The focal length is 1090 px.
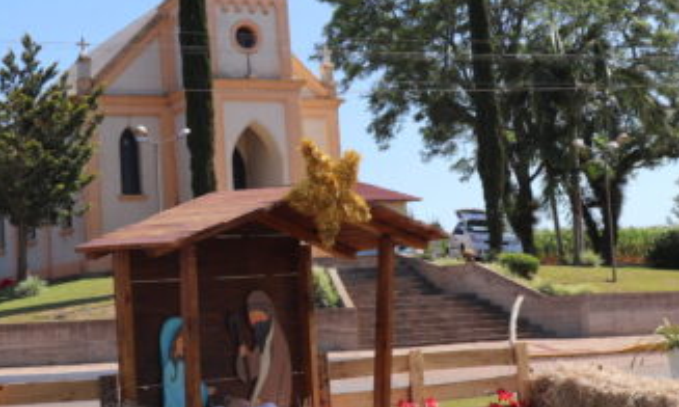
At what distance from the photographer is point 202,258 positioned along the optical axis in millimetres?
10248

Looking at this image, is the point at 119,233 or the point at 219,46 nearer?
the point at 119,233

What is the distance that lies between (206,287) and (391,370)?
6.41 feet

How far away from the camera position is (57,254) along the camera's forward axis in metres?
36.9

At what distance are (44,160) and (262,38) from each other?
427 inches

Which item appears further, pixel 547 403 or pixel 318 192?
pixel 547 403

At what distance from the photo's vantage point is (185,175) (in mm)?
36489

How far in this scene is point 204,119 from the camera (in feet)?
114

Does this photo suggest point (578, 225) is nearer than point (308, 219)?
No

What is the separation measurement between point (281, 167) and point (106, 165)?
5927mm

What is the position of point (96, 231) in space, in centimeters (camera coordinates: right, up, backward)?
(-810, -94, -3587)

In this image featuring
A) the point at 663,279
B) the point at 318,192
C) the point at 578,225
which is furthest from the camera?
the point at 578,225

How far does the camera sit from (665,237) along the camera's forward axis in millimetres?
41253

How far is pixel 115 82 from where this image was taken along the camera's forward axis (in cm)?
3706

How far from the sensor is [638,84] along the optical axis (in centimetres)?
4802

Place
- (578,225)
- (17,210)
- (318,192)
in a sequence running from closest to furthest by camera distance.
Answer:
(318,192)
(17,210)
(578,225)

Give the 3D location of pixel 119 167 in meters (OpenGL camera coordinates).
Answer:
(-7.46, 1.24, -36.55)

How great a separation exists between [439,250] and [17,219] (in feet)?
47.1

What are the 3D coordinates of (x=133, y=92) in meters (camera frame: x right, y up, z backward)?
(-7.08, 3.85, -37.19)

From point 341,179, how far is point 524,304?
784 inches

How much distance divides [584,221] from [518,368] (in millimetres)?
43969

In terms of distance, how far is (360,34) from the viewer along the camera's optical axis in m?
48.8

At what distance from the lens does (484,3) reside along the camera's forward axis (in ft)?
139
